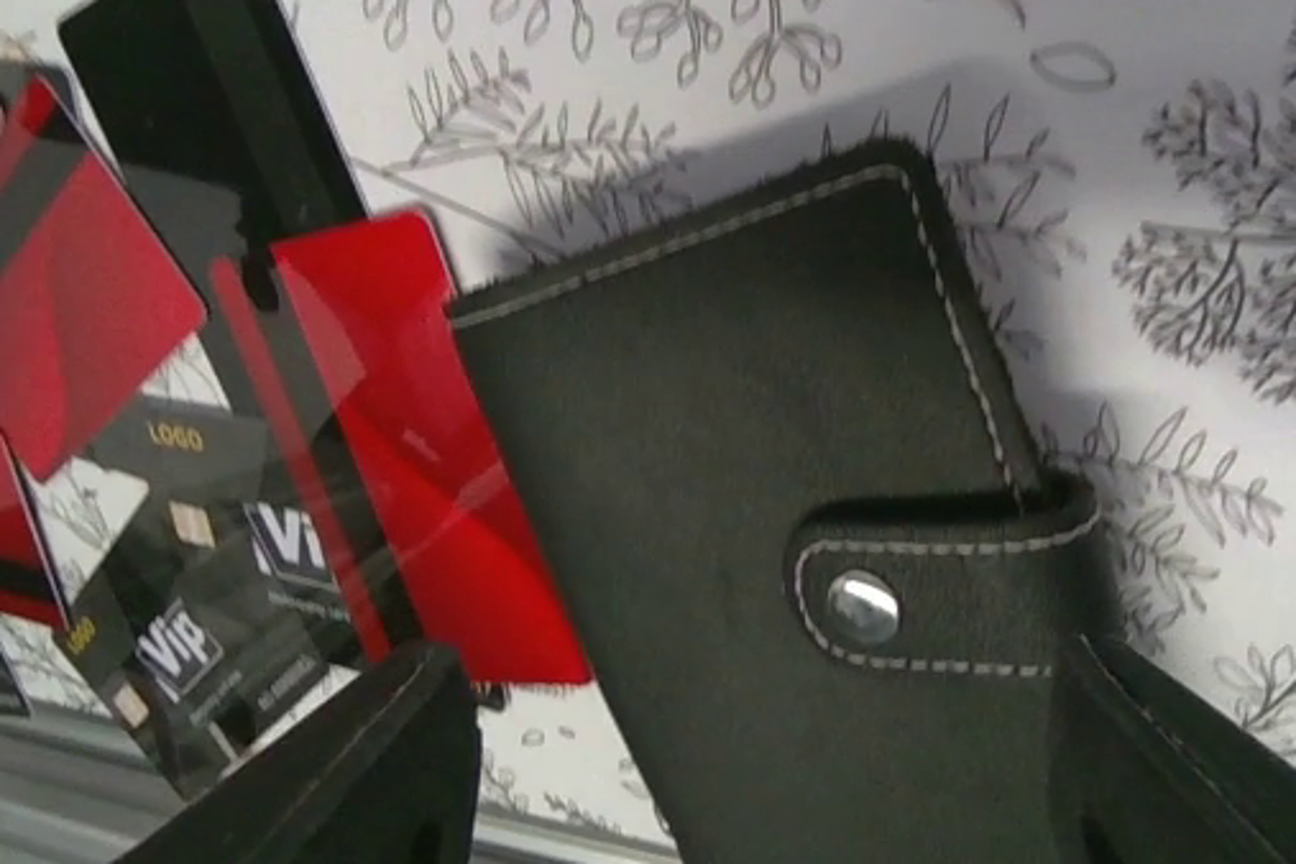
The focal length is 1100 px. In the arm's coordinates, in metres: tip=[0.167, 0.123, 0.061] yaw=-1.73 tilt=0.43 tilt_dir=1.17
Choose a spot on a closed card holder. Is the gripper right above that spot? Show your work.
Closed card holder: pixel (740, 397)
Where the gripper would land: (916, 486)
Error right in the picture ≈ -0.023 m
Error up in the picture ≈ 0.007 m
Picture right, in the arm's axes = (cos(yaw), sin(yaw)) = (cos(-1.73), sin(-1.73)) = (-0.159, -0.987)
Picture up, in the arm's axes = (-sin(yaw), cos(yaw)) = (0.987, -0.159)
Move = error right × picture right + error up × picture up = -0.023 × (-0.159, -0.987) + 0.007 × (0.987, -0.159) = (0.011, 0.022) m
New position = tip + move = (0.167, 0.123) + (0.011, 0.022) = (0.178, 0.145) m
Length of the move = √(0.011² + 0.022²) = 0.025 m
Lined up (within 0.02 m)? 0.025 ≥ 0.02, so no
